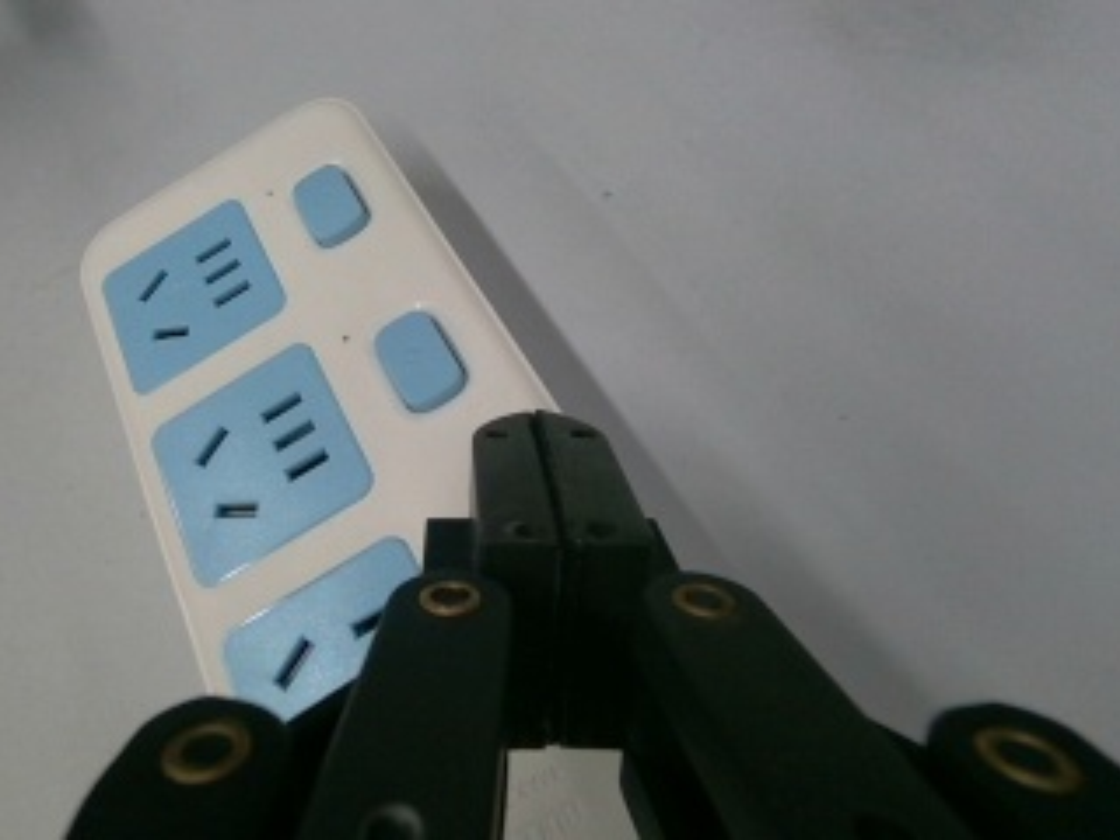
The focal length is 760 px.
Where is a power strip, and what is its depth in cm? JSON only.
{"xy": [313, 358], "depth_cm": 13.6}
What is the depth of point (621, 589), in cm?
7.5
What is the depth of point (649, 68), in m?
0.180
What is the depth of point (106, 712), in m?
0.154
